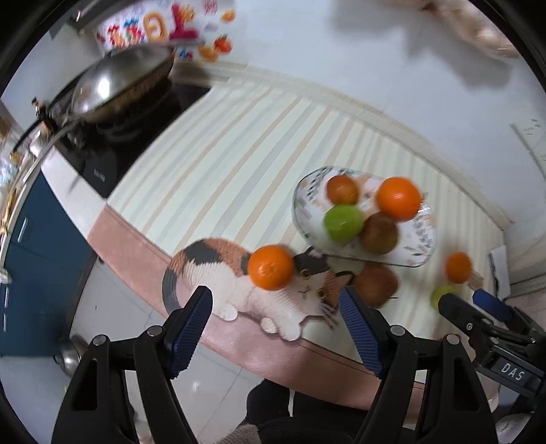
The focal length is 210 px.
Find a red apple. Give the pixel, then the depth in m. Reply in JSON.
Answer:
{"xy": [377, 283], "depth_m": 0.255}

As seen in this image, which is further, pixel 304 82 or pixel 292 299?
pixel 304 82

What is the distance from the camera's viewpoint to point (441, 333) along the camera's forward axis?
27.6cm

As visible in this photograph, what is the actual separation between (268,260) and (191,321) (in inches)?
7.33

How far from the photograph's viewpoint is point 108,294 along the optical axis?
0.98m

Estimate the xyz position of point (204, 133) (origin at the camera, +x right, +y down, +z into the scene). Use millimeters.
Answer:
(-153, -216, 404)

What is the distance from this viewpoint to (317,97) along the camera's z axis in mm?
435

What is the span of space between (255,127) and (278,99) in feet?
0.40

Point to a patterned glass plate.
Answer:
(423, 239)

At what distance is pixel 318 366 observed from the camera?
264mm

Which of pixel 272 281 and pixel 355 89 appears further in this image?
pixel 355 89

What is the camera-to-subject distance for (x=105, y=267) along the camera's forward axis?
1.03 meters

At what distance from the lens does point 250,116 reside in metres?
0.42

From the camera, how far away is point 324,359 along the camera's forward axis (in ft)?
0.88

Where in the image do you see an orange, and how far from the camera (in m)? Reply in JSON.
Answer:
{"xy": [271, 267], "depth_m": 0.267}

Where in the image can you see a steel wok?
[116,85]

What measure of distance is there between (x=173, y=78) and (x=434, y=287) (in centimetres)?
91.3

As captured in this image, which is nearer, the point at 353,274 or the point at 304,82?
the point at 353,274

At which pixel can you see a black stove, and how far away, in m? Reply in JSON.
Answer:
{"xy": [112, 143], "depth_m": 0.395}

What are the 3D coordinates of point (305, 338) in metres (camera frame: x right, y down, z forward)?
(0.046, 0.158, 0.280)

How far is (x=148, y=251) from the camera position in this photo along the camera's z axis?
12.38 inches

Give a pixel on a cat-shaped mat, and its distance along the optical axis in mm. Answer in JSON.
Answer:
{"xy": [239, 290], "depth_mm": 302}

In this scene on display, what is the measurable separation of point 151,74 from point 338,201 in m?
0.45
